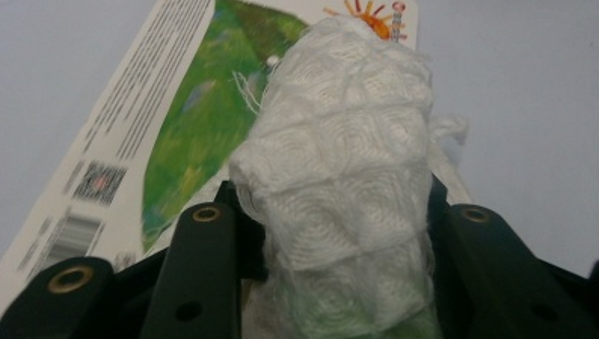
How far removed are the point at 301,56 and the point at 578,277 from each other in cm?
8.3

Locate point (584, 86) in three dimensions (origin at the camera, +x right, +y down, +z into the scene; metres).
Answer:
(0.142, -0.041, 0.160)

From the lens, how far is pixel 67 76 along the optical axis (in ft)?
0.509

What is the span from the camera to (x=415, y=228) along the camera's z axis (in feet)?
0.240

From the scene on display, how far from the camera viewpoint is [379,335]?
0.232 ft

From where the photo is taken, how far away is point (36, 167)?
13.7 centimetres

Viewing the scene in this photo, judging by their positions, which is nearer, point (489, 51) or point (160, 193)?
point (160, 193)

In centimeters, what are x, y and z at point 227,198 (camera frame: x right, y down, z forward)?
(-1.9, 0.8, 8.7)

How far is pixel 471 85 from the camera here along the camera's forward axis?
0.525 feet

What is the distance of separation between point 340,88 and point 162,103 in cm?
8.8

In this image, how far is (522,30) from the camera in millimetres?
174

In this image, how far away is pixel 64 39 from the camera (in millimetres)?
164

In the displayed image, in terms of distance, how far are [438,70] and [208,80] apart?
112 millimetres

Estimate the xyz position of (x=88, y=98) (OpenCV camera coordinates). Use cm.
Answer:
(-9.8, -3.3, 15.1)

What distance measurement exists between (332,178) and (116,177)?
0.310 ft

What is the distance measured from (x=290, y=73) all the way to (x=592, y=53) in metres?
0.177

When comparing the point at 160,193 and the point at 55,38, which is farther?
the point at 55,38

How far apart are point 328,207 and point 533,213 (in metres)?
0.112

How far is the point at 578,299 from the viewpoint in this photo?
6.6 cm

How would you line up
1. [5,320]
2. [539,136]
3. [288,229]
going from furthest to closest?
[539,136] > [288,229] > [5,320]

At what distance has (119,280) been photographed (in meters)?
0.066

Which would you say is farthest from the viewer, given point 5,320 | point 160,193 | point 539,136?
point 539,136

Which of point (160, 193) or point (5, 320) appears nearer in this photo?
point (5, 320)
